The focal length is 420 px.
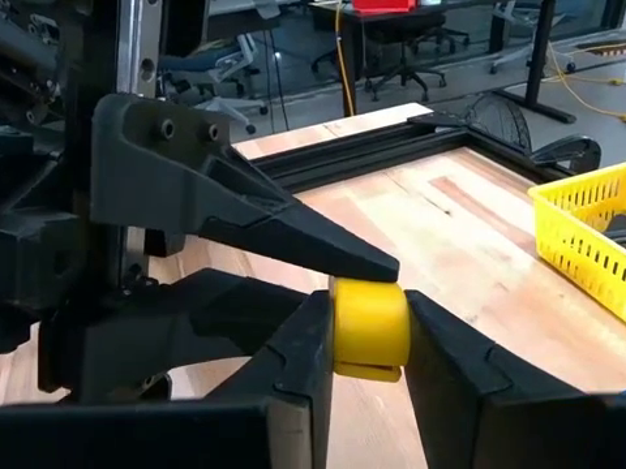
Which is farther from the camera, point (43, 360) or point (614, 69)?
point (614, 69)

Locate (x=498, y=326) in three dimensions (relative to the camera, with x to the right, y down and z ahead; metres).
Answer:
(0.130, 0.064, 0.286)

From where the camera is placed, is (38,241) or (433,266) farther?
(433,266)

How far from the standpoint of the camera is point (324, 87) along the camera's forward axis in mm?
3301

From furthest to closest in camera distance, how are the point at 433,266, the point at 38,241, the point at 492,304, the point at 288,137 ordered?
the point at 288,137
the point at 433,266
the point at 492,304
the point at 38,241

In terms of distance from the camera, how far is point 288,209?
0.371 ft

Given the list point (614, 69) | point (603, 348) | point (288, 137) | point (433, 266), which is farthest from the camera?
point (614, 69)

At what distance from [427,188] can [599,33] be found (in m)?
4.429

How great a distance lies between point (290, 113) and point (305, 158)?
2.429m

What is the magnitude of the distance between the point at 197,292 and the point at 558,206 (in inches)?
12.27

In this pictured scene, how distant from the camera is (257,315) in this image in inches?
4.66

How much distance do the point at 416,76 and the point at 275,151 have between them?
9.858ft

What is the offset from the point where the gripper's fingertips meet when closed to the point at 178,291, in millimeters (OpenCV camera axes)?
(-56, -2, 20)

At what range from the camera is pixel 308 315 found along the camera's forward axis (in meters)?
0.088

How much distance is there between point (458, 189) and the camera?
0.451 m

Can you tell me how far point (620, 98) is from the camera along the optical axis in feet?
8.286

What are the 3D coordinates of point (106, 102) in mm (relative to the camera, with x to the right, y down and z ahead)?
(-49, -31, 101)

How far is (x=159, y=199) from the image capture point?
10.4cm

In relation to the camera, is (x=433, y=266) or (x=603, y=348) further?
(x=433, y=266)

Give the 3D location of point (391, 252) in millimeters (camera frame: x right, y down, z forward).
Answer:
(71, 16, 371)

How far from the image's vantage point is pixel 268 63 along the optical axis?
314.3cm

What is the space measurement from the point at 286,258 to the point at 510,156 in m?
0.439

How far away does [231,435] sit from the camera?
1.38 inches

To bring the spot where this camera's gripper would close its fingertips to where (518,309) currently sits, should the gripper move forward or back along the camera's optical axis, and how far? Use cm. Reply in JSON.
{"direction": "forward", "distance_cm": 18.8}

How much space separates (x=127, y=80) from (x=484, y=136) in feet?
1.602

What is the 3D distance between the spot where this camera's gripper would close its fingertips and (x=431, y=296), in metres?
0.225

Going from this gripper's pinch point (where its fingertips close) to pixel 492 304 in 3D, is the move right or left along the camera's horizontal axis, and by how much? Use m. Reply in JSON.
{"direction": "right", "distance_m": 0.117}
